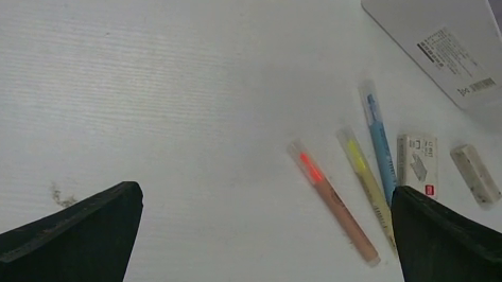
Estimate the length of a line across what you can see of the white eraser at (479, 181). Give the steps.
Physical size ≈ 5.7 cm
Opposite edges: (460, 147), (493, 205)
Size in the image = √((493 - 460)² + (205 - 147)²) = 67 px
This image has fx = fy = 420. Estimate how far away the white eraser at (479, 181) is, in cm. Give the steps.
Distance from the camera = focal length · physical size / size in the image = 420 · 5.7 / 67 = 35.7 cm
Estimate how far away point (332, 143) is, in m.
0.342
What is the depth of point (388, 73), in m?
0.366
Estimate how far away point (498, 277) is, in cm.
7.7
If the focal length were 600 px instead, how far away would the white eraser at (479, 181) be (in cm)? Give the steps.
Distance from the camera = focal length · physical size / size in the image = 600 · 5.7 / 67 = 51.0 cm
